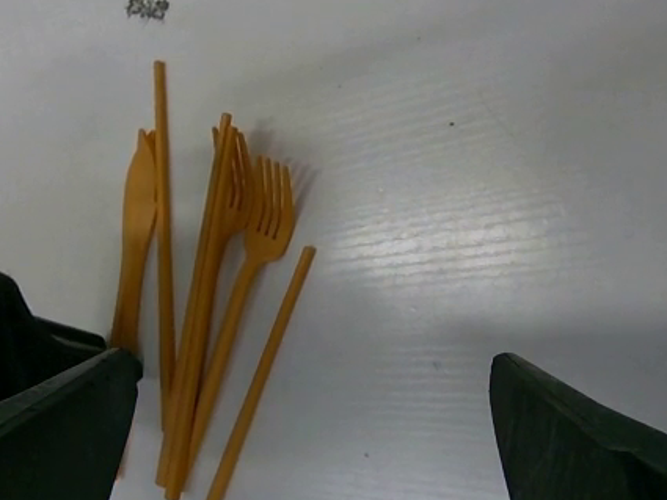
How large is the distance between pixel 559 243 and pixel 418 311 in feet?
0.197

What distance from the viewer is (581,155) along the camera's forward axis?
0.719 feet

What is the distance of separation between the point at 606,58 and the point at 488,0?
0.162 feet

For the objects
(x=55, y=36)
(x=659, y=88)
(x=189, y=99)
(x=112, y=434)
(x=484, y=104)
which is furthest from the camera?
(x=55, y=36)

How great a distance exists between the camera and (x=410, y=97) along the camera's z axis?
0.250m

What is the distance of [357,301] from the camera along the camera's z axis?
26.1 centimetres

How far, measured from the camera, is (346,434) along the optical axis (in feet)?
0.863

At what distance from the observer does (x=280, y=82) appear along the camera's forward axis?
28.0 cm

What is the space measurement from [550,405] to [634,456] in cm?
2.5

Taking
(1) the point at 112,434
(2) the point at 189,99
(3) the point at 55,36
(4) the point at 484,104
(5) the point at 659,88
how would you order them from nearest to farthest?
(1) the point at 112,434
(5) the point at 659,88
(4) the point at 484,104
(2) the point at 189,99
(3) the point at 55,36

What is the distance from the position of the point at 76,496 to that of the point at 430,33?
206 mm

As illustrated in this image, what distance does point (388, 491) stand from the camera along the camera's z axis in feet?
0.831

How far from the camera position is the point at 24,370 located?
240mm

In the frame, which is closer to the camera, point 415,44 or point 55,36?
point 415,44

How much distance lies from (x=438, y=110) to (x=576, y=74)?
0.051 m

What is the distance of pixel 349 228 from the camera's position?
0.263 metres

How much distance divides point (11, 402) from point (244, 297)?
0.593 feet

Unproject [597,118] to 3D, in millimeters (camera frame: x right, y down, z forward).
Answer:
(92, -46, 217)

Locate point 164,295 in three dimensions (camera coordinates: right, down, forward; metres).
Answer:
(-0.086, 0.023, 0.311)

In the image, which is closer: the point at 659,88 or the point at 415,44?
the point at 659,88

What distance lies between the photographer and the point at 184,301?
0.306 metres

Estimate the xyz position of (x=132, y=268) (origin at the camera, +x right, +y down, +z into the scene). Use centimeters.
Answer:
(-10.5, 1.0, 32.1)

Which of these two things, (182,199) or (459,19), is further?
(182,199)
